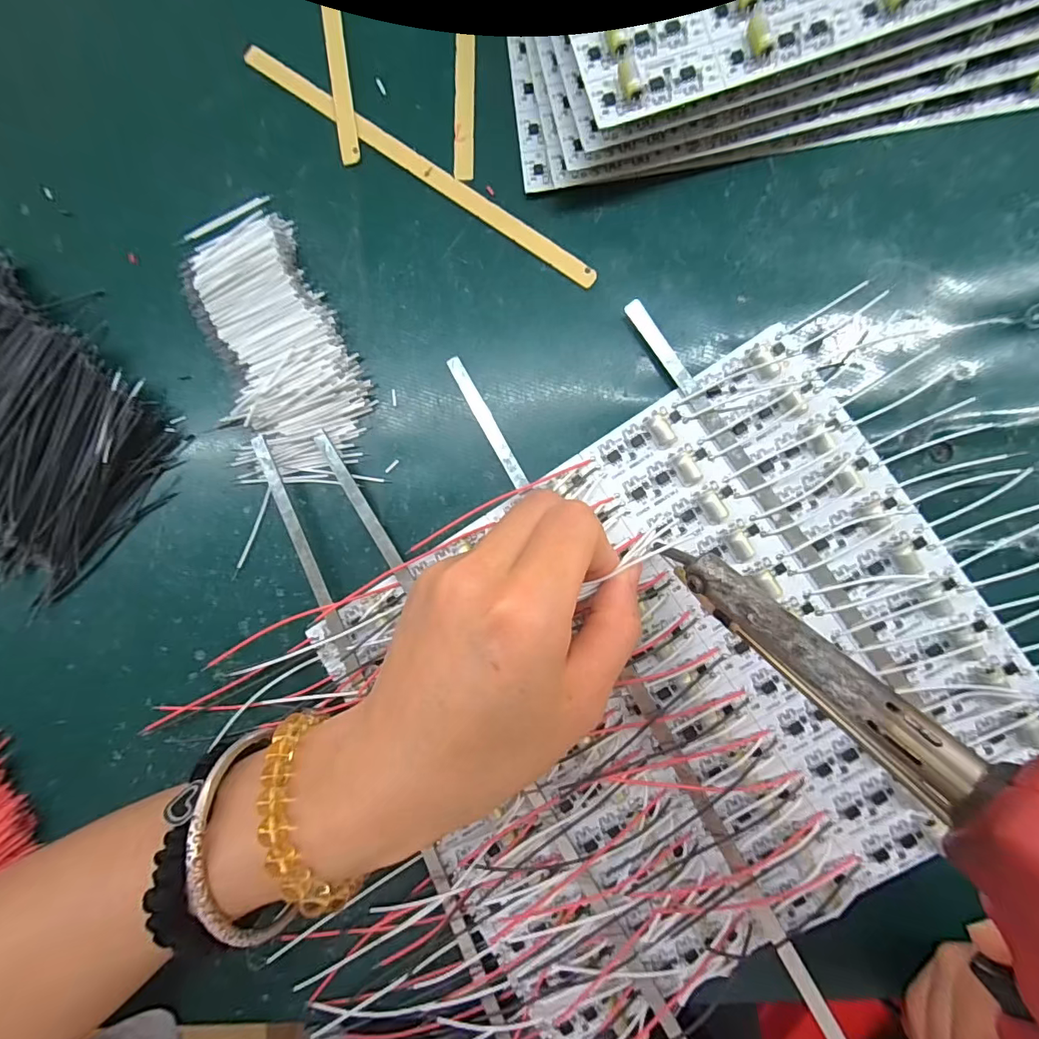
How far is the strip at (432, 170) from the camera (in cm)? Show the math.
Edge pixels: (244, 53), (594, 283)
True span ≈ 18.5 cm
Span in the image = √((594 − 244)² + (283 − 53)²) = 419 px
Focal length ≈ 490 px
Depth = focal length × true span ÷ span in the image = 490 × 18.5 ÷ 419 = 21.6 cm
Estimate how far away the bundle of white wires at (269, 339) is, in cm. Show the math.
Edge pixels: (240, 206), (326, 481)
True span ≈ 12.8 cm
Span in the image = √((326 − 240)² + (481 − 206)²) = 288 px
Depth = focal length × true span ÷ span in the image = 490 × 12.8 ÷ 288 = 21.8 cm
